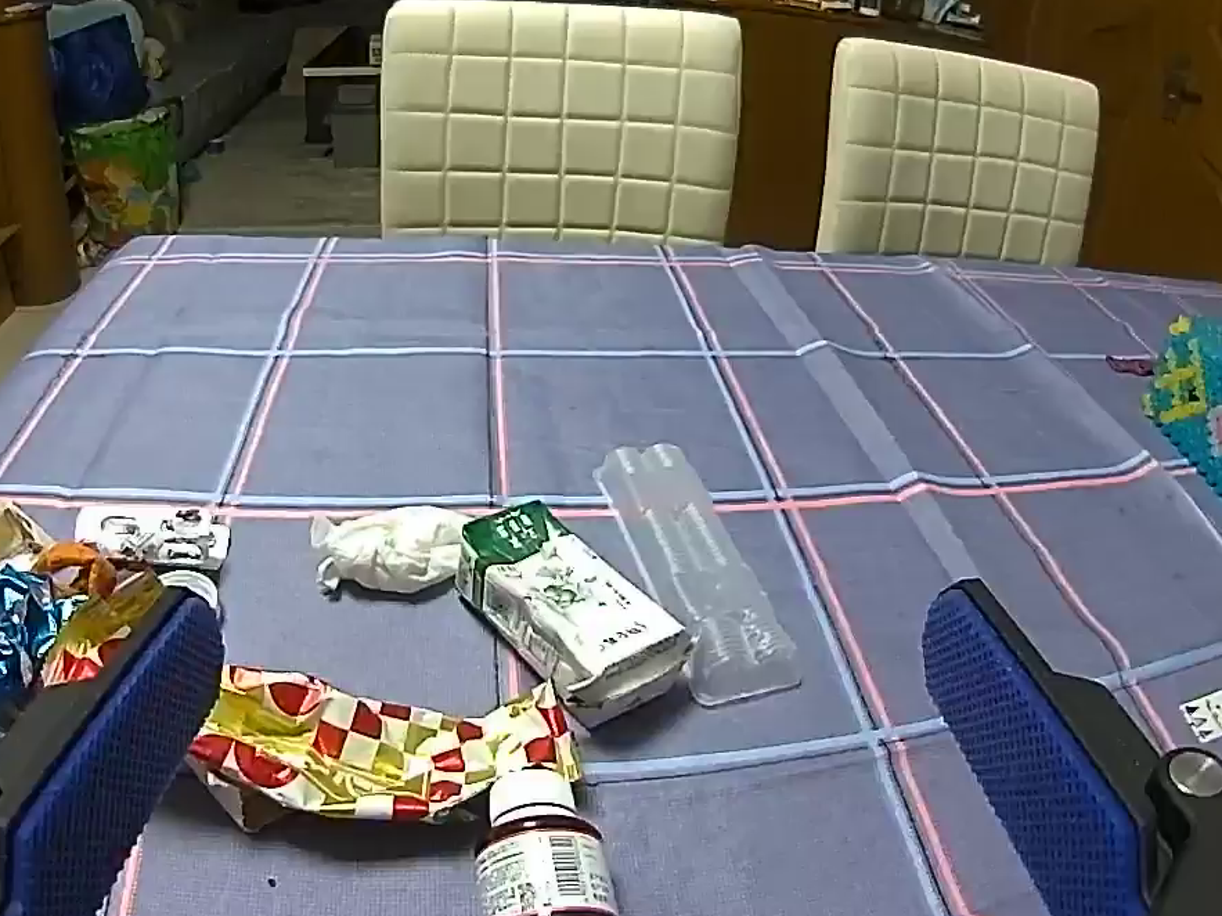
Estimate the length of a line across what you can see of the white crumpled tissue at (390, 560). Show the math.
Physical size: about 4.1 cm
Endpoints: (390, 509), (390, 595)
Size in pixels = 595 - 509 = 86 px
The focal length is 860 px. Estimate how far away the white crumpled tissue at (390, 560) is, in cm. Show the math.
Distance = focal length * physical size / size in pixels = 860 * 4.1 / 86 = 41.0 cm
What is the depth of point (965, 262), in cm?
81.4
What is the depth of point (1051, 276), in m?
0.81
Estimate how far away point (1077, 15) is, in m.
1.71
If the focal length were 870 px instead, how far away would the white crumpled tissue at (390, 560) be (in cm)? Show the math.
Distance = focal length * physical size / size in pixels = 870 * 4.1 / 86 = 41.5 cm
